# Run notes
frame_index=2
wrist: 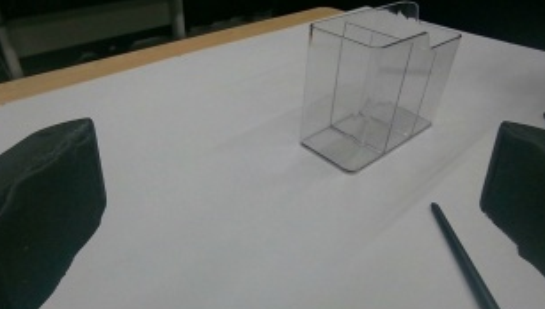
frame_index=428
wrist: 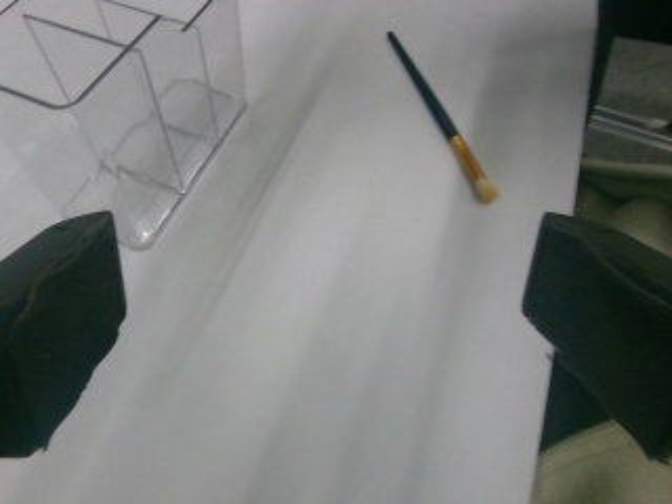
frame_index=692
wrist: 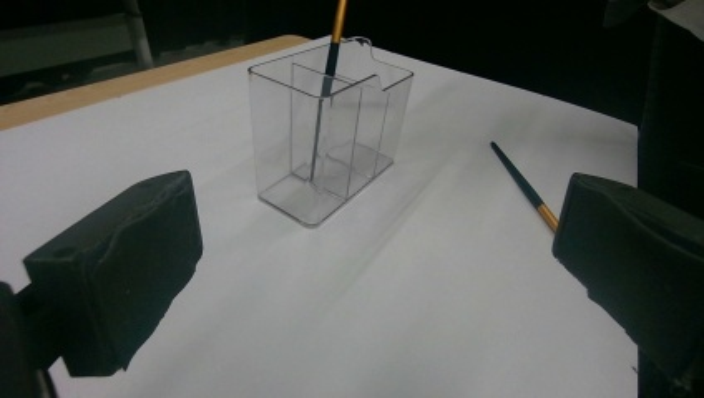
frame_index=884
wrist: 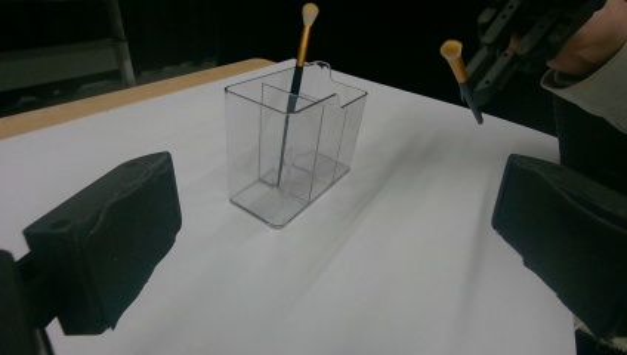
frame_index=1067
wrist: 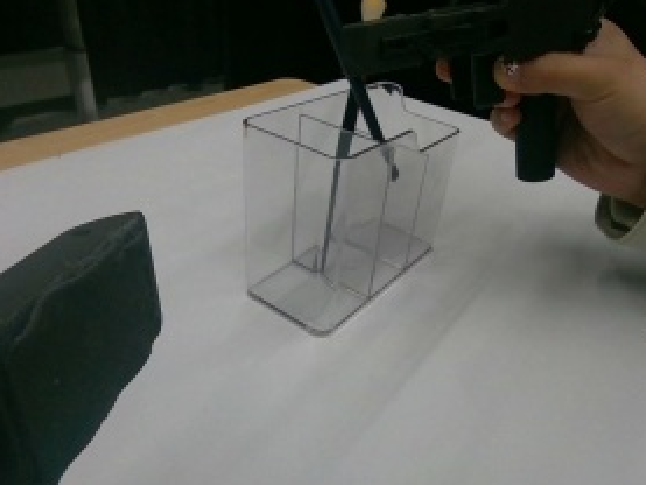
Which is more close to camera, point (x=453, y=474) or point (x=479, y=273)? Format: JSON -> {"answer": "point (x=453, y=474)"}
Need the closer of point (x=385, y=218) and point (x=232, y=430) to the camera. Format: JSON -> {"answer": "point (x=232, y=430)"}
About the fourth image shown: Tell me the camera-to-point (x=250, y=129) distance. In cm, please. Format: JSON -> {"answer_cm": 23.0}
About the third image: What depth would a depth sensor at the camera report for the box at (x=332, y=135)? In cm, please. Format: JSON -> {"answer_cm": 22.6}
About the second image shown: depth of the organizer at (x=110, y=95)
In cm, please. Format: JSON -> {"answer_cm": 16.7}
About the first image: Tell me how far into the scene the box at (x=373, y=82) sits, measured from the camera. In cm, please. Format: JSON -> {"answer_cm": 25.7}
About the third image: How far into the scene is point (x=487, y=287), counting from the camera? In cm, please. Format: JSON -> {"answer_cm": 23.7}
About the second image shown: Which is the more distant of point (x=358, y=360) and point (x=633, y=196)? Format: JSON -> {"answer": "point (x=633, y=196)"}
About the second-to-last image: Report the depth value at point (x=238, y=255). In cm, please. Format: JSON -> {"answer_cm": 23.4}
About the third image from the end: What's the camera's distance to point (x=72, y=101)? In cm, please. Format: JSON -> {"answer_cm": 40.4}
